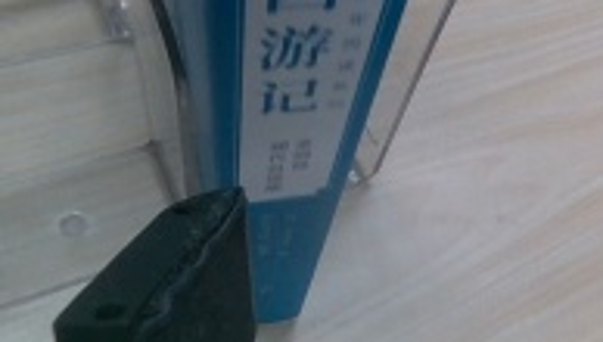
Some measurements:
Question: Check whether the distance from the camera to pixel (306, 225) is below 0.24 m.
1) Yes 2) No
Answer: 1

Question: checking depth order, pixel (595, 122) or pixel (464, 303) nearer the camera?
1) pixel (464, 303) 2) pixel (595, 122)
Answer: 1

Question: Which is closer: pixel (324, 48), pixel (442, 212)?
1) pixel (442, 212) 2) pixel (324, 48)
Answer: 2

Question: What distance separates pixel (135, 178) from the camera?
1) 0.419 m 2) 0.285 m 3) 0.194 m 4) 0.615 m
Answer: 2

Question: Q: distance between pixel (135, 178) and pixel (595, 122)?
1) 0.220 m 2) 0.104 m
Answer: 1

Question: For this image, determine the depth of pixel (505, 209).
1) 0.297 m 2) 0.070 m 3) 0.145 m 4) 0.611 m
Answer: 1

